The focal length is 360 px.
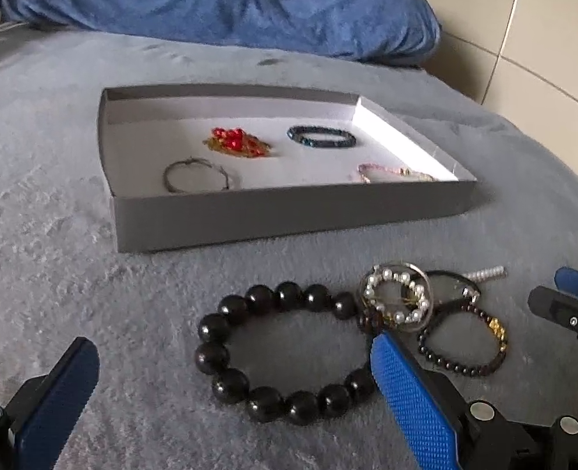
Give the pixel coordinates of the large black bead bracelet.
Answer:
(286, 353)

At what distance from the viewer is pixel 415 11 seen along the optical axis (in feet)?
2.924

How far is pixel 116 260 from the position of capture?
171mm

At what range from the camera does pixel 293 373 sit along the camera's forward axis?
14.8 cm

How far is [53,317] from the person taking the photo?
135 mm

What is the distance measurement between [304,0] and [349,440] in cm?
107.7

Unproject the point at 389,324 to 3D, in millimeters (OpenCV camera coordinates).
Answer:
(53, 45, 177)

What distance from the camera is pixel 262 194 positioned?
0.184 metres

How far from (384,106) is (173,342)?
1.734 ft

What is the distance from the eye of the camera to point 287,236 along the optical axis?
0.718ft

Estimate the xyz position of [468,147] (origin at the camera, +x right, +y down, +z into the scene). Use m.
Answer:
(0.281, -0.133, 0.494)

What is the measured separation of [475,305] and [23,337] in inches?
9.91

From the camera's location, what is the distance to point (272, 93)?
35.4 cm

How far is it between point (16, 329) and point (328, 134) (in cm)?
32.7

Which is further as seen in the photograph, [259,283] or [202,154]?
[202,154]

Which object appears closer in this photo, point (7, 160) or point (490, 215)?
point (7, 160)

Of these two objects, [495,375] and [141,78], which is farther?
[141,78]

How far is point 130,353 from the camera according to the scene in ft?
0.440
